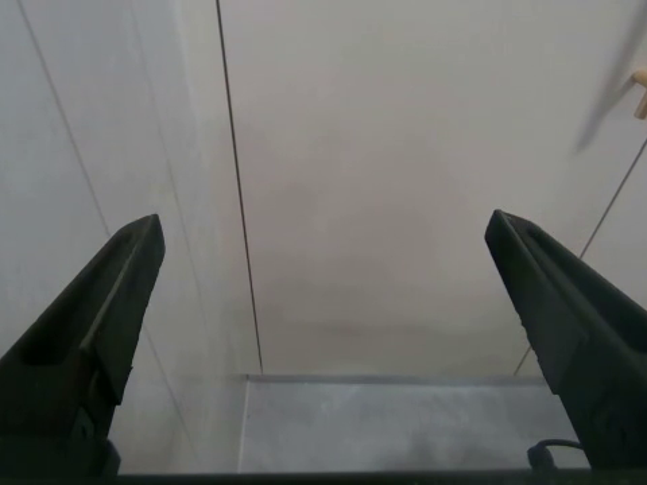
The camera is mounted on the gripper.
What's the camera depth reading for the spot at (355, 76)? Reply in plain English. Answer: From where the picture was taken, the spot at (355, 76) is about 41.0 cm away.
What's the camera depth reading for the spot at (147, 70)? Reply in plain English. Answer: From where the picture was taken, the spot at (147, 70) is about 31.3 cm away.
What's the camera depth reading for the spot at (312, 123)? Reply in plain English. Answer: From where the picture was taken, the spot at (312, 123) is about 44.0 cm away.
What's the camera depth reading for the spot at (481, 174)? Reply in plain English. Answer: From where the picture was taken, the spot at (481, 174) is about 48.4 cm away.
What's the camera depth reading for the spot at (340, 411)? Reply in plain English. Answer: From where the picture was taken, the spot at (340, 411) is about 71.7 cm away.
What's the camera depth reading for the spot at (328, 182)? Reply in plain English. Answer: From where the picture was taken, the spot at (328, 182) is about 48.7 cm away.
